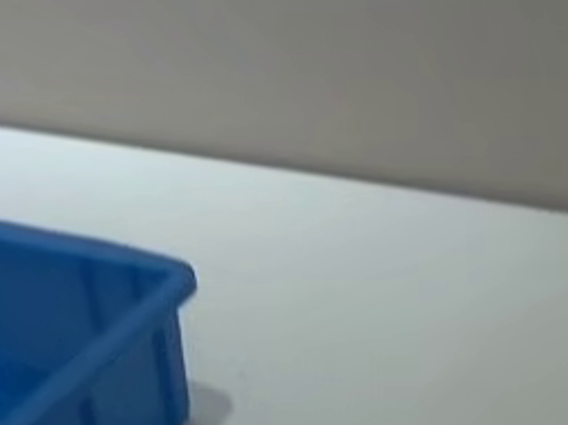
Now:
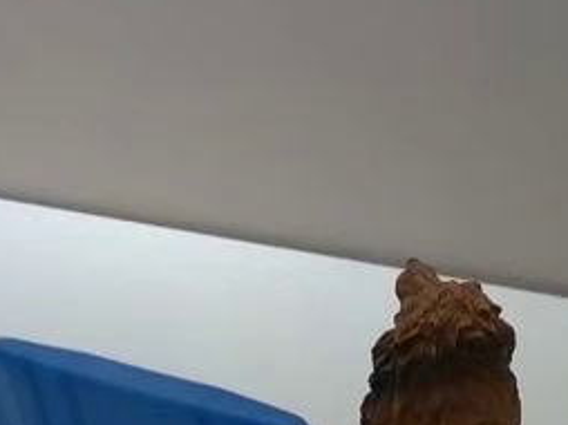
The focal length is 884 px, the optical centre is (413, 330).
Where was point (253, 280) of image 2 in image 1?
[144, 180]
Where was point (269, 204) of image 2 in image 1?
[160, 108]
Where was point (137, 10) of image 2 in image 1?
out of view
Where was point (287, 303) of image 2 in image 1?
[178, 199]
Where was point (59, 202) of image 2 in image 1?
out of view
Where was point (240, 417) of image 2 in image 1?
[123, 263]
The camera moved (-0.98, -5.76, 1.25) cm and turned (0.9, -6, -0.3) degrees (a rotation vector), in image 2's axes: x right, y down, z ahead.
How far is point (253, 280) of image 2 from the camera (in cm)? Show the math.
In image 1: (144, 180)
Lens distortion: small
With the camera's turn undone = (144, 180) rotated by (-0.9, 6, 0.3) degrees = (244, 197)
Shift in y = 197 - 280 = -83 px
Pixels from centre = 197 - 330 = -133 px
Depth = (focal length * move down - pixels from centre * move ahead) / shift = (884 * (-5.76) - (-133) * 1.25) / (-83) = (-5091.84 - (-166.25)) / (-83) = -4925.59 / (-83) = 59.3 cm
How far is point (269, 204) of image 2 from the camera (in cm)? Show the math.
In image 1: (160, 108)
Lens distortion: small
With the camera's turn undone = (160, 108) rotated by (-0.9, 6, 0.3) degrees = (259, 127)
Shift in y = 127 - 204 = -77 px
Pixels from centre = 127 - 330 = -203 px
Depth = (focal length * move down - pixels from centre * move ahead) / shift = (884 * (-5.76) - (-203) * 1.25) / (-77) = (-5091.84 - (-253.75)) / (-77) = -4838.09 / (-77) = 62.8 cm
